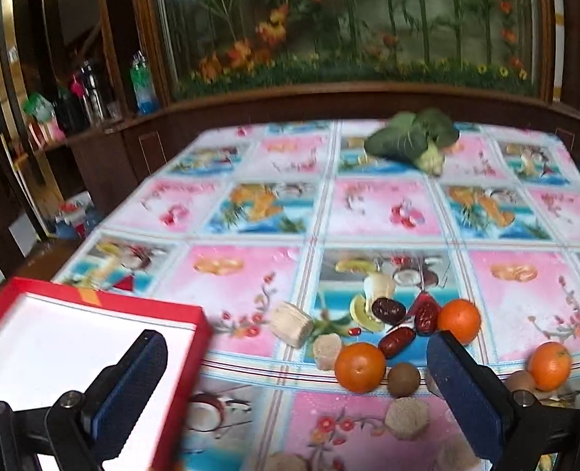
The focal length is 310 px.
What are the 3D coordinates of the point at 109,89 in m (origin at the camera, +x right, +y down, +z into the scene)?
(-1.054, -0.855, 1.443)

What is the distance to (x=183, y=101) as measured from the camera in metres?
1.320

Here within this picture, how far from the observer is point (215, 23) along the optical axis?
1121mm

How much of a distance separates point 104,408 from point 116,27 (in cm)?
171.3

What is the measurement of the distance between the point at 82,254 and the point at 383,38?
4.243 ft

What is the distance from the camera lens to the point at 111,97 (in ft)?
4.763

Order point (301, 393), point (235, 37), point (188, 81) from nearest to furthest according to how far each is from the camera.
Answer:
1. point (301, 393)
2. point (235, 37)
3. point (188, 81)

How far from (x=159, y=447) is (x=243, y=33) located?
140.0 cm

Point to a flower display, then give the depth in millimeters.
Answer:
(341, 2), 993 millimeters

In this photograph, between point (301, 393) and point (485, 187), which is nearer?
point (301, 393)

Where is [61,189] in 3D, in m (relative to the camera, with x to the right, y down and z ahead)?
(-1.528, -0.316, 1.658)

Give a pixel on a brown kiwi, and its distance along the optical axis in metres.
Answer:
(404, 380), 0.163 metres

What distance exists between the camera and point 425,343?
199 millimetres

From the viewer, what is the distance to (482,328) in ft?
0.649

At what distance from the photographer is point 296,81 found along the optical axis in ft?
4.008

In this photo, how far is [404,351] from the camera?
0.197 metres

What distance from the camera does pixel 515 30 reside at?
87.1 centimetres

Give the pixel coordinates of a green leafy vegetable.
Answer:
(412, 138)

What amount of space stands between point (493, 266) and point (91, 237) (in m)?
0.469

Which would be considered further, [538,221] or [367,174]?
[367,174]
